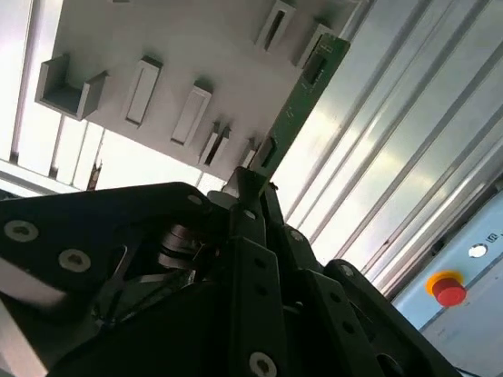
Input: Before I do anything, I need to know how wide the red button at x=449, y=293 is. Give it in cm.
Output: About 2.7 cm.
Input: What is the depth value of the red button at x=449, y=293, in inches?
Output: About 14.3 in.
